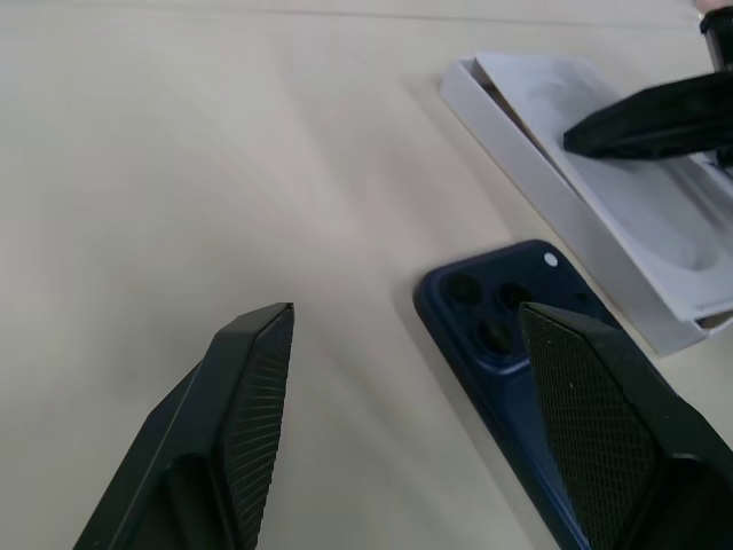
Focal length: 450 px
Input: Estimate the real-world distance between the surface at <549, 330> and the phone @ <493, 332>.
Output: About 0.068 m, straight-line.
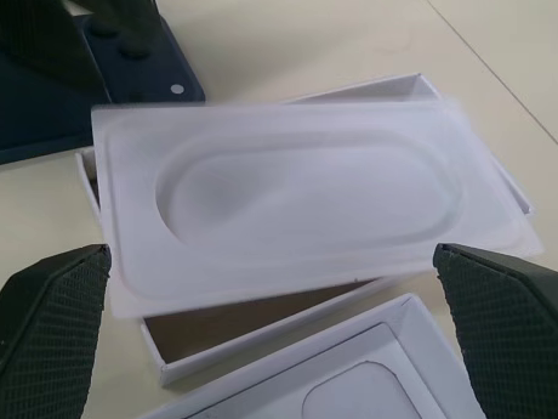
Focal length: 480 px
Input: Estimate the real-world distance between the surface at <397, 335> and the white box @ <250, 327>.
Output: About 0.053 m, straight-line.
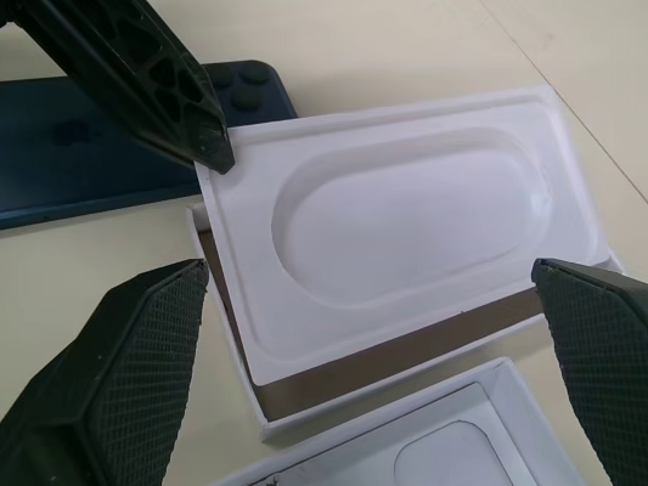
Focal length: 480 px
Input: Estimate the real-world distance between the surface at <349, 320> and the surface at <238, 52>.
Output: About 0.185 m, straight-line.
